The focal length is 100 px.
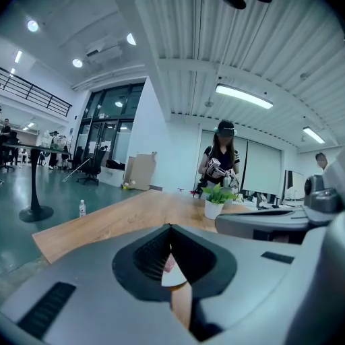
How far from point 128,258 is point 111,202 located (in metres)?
2.070

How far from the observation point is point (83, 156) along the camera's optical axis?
11.859 ft

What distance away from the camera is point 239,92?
4.420 ft

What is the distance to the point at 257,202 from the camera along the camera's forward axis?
2426 millimetres

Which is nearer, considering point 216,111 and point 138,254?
point 138,254

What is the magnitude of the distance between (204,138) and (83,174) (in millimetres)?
4312

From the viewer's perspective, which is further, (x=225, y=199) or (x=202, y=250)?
(x=225, y=199)

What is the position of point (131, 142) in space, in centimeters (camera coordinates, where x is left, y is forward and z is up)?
(144.6, 332.7, 105.5)

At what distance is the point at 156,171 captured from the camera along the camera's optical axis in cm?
323.9

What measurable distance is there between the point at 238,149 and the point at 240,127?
0.773 metres

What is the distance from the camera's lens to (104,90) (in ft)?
12.352

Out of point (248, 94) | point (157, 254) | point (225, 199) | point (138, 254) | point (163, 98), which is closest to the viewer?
point (138, 254)

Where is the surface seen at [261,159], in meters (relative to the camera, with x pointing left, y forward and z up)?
(-3.246, 3.009, 0.483)

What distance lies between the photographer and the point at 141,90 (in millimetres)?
3603

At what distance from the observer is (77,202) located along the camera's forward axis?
127.7 centimetres

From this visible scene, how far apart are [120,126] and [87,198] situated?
129.31 inches

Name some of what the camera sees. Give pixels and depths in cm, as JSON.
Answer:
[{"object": "bottle", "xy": [82, 209], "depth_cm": 82.7}]

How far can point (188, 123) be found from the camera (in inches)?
122.82
